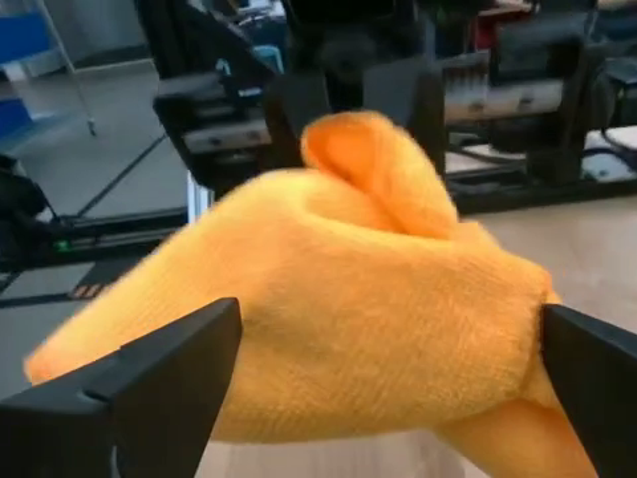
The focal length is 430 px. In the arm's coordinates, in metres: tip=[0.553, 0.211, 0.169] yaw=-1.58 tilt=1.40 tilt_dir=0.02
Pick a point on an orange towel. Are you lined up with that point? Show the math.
Orange towel: at (390, 300)
Where the gripper would land if lowered straight down: (393, 313)
Gap right in the picture ≈ 0.000 m
Gap up in the picture ≈ -0.003 m
Picture right, in the arm's axes = (cos(yaw), sin(yaw)) = (cos(-1.58), sin(-1.58)) = (-0.009, -1.000)
Picture up, in the arm's axes = (-sin(yaw), cos(yaw)) = (1.000, -0.009)
Move = gap right · picture right + gap up · picture up = 0.000 · (-0.009, -1.000) + (-0.003) · (1.000, -0.009) = (-0.003, 0.000) m
Goal = tip + move = (0.553, 0.211) + (-0.003, 0.000) = (0.550, 0.211) m
Length of the move = √((-0.003)² + 0.000²) = 0.003 m
Lined up (within 0.02 m)? 0.003 < 0.02, so yes
